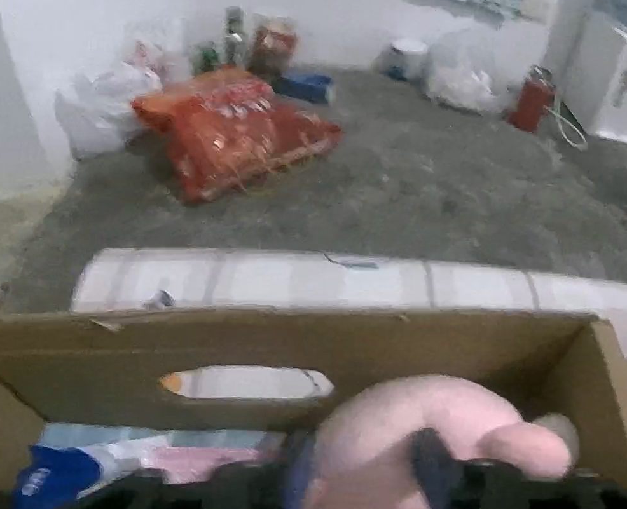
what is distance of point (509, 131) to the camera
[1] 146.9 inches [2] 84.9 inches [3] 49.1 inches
[3] 49.1 inches

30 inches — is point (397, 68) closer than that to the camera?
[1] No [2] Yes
[1] No

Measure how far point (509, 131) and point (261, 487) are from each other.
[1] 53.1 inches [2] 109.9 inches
[1] 53.1 inches

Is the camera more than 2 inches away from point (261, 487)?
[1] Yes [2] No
[1] Yes

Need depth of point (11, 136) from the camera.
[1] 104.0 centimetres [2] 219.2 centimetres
[1] 104.0 centimetres

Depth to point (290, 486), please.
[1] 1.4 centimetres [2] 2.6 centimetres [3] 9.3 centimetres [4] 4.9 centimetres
[3] 9.3 centimetres

